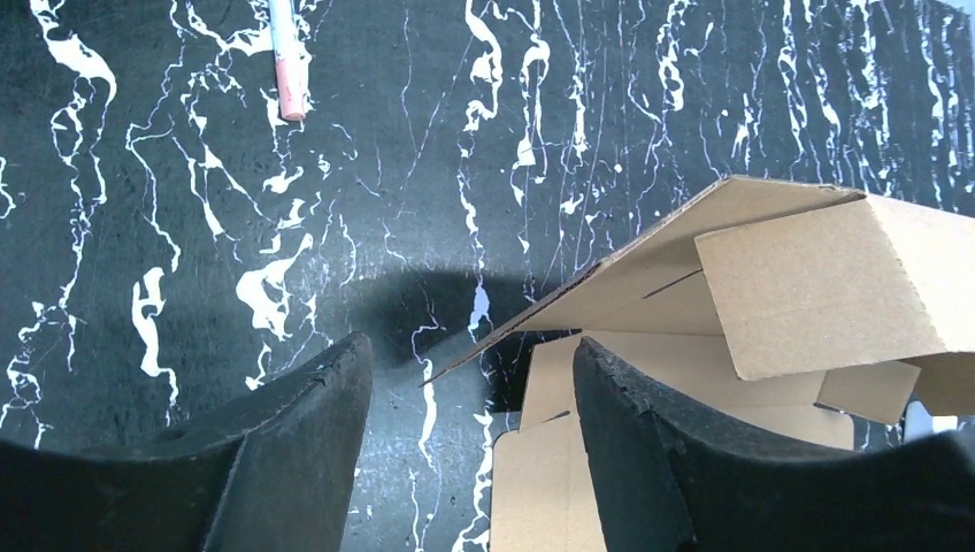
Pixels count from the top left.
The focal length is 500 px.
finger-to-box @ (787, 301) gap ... 4.2 inches.
